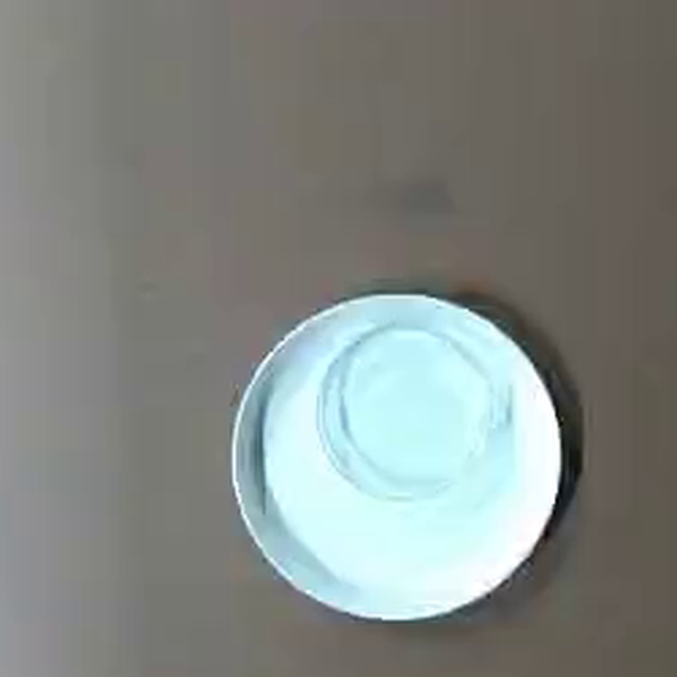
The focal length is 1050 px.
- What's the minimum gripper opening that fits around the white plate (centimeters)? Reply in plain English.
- Maybe 18.5 cm.
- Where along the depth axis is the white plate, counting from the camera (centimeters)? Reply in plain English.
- It's roughly 60.5 cm from the lens.
